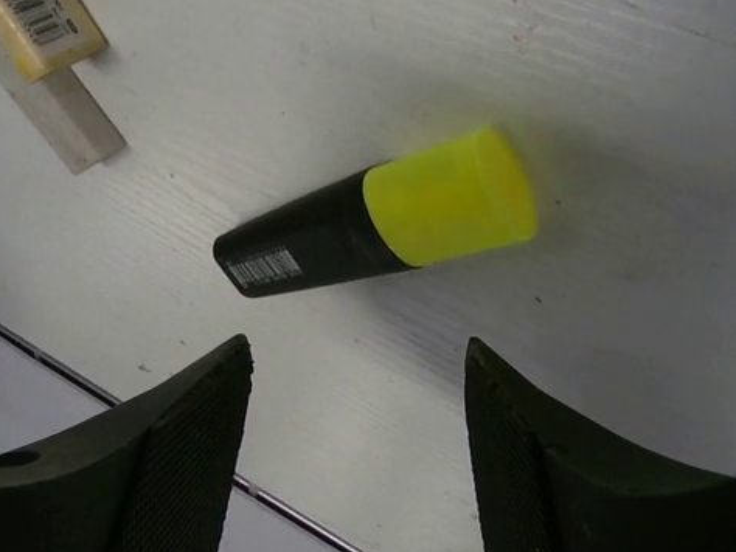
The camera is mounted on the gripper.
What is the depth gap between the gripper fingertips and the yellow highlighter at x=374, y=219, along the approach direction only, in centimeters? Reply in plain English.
1.8 centimetres.
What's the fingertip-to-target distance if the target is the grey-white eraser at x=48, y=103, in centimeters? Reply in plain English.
It's 12.3 centimetres.
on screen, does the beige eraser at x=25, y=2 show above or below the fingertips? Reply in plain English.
The beige eraser at x=25, y=2 appears above the fingertips in the picture.
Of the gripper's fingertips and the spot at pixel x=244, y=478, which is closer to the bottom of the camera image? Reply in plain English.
The spot at pixel x=244, y=478 is nearer the bottom of the camera image than the gripper's fingertips.
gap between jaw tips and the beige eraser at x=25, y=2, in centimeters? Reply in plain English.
Roughly 12.2 centimetres.
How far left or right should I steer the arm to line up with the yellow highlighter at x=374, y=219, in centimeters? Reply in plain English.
From here, 0.4 centimetres right.
